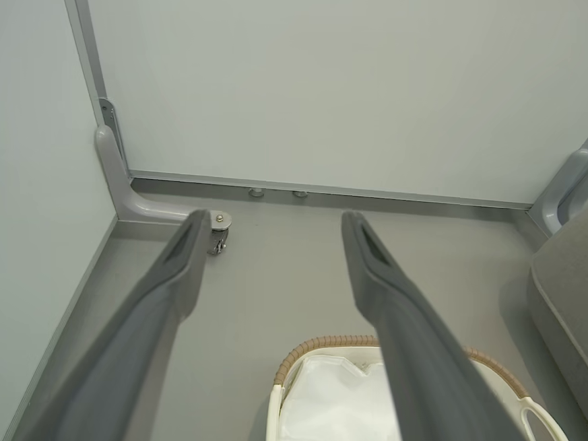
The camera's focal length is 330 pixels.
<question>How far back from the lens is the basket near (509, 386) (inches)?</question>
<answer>15.8 inches.</answer>
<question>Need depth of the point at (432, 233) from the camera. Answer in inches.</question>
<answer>31.0 inches.</answer>
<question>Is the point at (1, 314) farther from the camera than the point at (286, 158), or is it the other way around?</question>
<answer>The point at (286, 158).</answer>
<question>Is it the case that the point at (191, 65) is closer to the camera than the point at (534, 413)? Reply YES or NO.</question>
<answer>NO.</answer>
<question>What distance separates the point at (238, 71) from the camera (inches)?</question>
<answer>21.2 inches.</answer>
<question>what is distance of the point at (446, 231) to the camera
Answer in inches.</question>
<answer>31.5 inches.</answer>
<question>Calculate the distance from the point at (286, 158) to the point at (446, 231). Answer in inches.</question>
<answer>16.7 inches.</answer>
